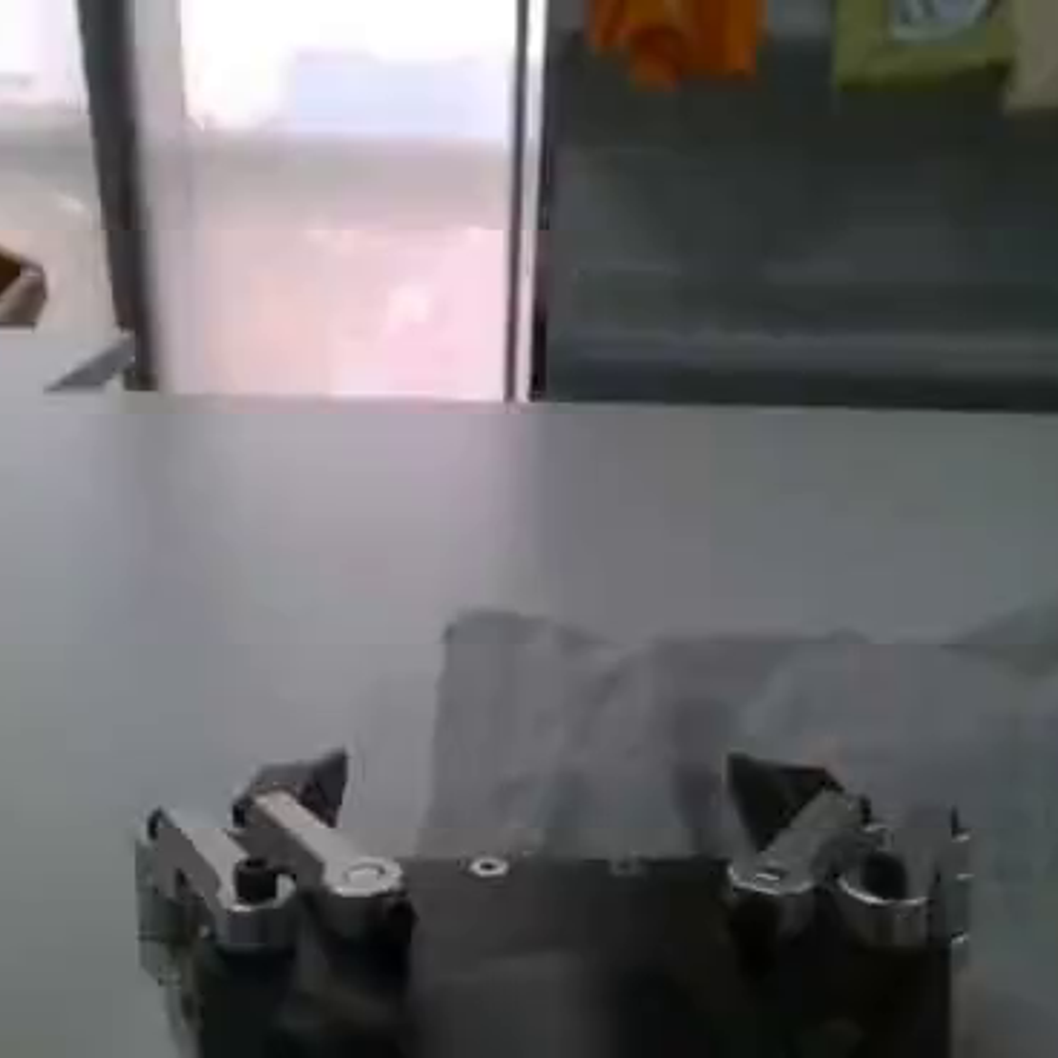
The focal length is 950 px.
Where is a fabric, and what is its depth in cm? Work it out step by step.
Pixel: (720, 50)
Edge pixels: (590, 44), (757, 44)
Apparent size = 757 - 590 = 167 px
Physical size ≈ 17.6 cm
Depth = focal length · physical size / apparent size = 950 · 17.6 / 167 = 100.1 cm
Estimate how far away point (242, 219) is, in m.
1.667
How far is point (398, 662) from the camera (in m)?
0.323
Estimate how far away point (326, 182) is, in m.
1.637
